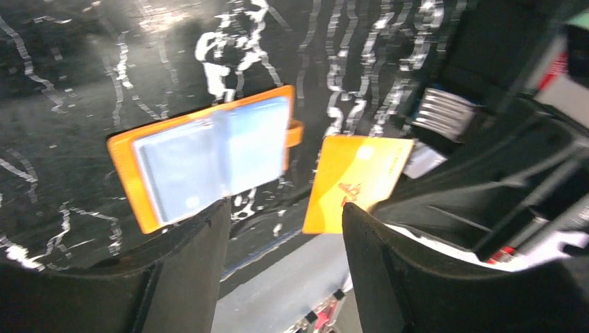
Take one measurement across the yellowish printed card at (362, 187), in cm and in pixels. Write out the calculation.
Physical size ≈ 5.3 cm
Edges: (315, 176), (390, 194)
Size in pixels = √((390 − 315)² + (194 − 176)²) = 77 px
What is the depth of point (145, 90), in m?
0.198
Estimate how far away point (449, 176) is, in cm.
19.7
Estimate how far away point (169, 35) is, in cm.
18.8
